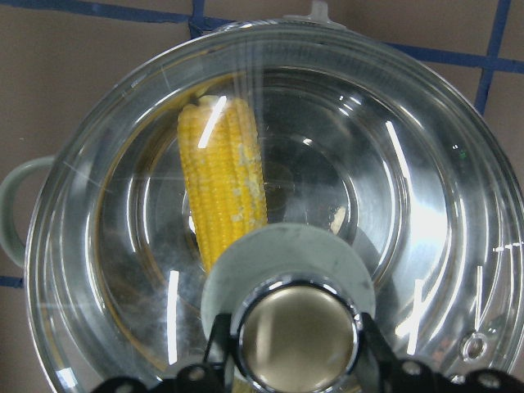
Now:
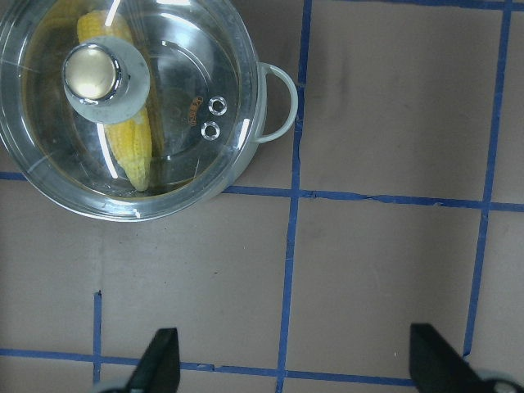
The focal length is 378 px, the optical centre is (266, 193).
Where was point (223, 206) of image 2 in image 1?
hidden
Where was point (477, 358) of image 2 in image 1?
out of view
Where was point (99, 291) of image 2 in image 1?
out of view
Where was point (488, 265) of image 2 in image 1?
out of view
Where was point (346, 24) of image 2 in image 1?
out of view
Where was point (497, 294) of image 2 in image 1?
out of view
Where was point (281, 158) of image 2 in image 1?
hidden
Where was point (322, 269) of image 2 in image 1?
out of view
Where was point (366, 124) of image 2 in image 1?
out of view
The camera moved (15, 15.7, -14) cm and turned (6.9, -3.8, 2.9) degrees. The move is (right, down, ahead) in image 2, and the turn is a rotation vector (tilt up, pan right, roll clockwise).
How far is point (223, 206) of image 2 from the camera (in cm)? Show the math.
In image 1: hidden, so can't triangulate
Depth: about 47.6 cm
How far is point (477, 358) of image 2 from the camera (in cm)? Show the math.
In image 1: out of view, so can't triangulate
Depth: about 48.5 cm
